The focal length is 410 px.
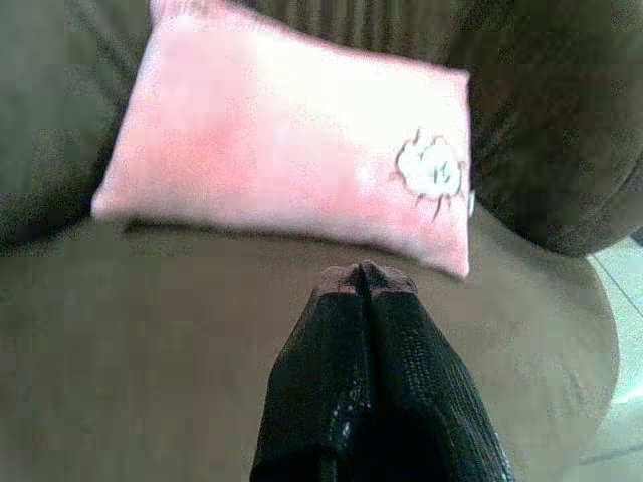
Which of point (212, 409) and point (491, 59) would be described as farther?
point (491, 59)

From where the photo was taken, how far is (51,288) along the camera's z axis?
0.37 metres

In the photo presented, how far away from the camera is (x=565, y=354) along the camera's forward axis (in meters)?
0.43

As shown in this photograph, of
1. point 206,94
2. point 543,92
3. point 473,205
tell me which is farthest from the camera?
point 473,205

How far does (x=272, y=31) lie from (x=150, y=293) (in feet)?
0.99

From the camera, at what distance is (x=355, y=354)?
64 millimetres

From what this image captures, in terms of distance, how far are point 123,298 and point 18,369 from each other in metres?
0.09

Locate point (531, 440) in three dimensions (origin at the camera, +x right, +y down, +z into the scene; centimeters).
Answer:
(18.7, 17.8, 37.0)

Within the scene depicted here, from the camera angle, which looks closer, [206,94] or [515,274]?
[206,94]

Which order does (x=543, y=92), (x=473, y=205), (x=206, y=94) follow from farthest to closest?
(x=473, y=205), (x=543, y=92), (x=206, y=94)

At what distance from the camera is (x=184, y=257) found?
1.338 feet

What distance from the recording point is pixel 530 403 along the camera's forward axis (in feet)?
1.26

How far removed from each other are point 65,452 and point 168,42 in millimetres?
375

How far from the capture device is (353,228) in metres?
0.43

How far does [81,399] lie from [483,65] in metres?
0.55

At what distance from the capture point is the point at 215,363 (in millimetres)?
341

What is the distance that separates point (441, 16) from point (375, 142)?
221 millimetres

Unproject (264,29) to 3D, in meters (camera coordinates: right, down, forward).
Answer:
(-0.065, -0.231, 0.439)

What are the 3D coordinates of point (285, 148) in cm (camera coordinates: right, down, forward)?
(-3.9, -9.4, 40.2)

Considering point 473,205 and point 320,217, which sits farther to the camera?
point 473,205

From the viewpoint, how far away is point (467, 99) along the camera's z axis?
1.729 feet

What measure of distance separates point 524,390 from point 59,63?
1.840 ft

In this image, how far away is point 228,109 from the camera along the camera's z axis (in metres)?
0.40
